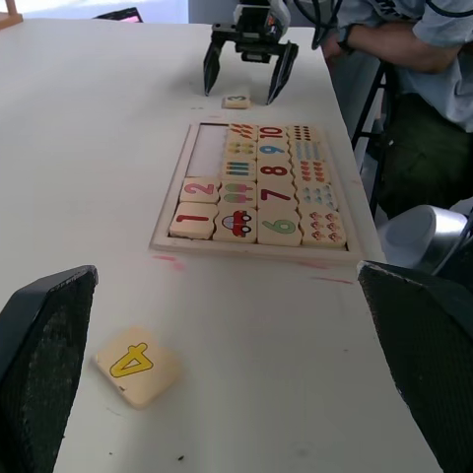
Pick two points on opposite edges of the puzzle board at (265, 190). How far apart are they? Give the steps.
Actual span ≈ 12.9 cm
Opposite edges: (170, 184), (344, 195)
Span in the image = √((344 − 170)² + (195 − 184)²) = 174 px
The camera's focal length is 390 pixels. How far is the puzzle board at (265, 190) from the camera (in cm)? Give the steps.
Distance = focal length × actual span / span in the image = 390 × 12.9 / 174 = 28.9 cm
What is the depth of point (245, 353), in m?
0.185
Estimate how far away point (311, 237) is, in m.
0.242
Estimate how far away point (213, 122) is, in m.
0.392
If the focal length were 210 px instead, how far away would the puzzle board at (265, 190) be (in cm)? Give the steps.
Distance = focal length × actual span / span in the image = 210 × 12.9 / 174 = 15.6 cm
